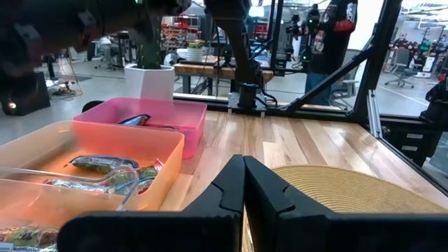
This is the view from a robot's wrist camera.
> What's the distance from my viewpoint to the orange bin at <40, 151>?
Its depth is about 399 millimeters.
> Please say whether the orange bin at <40, 151> lies to the right of the robot's hand.
no
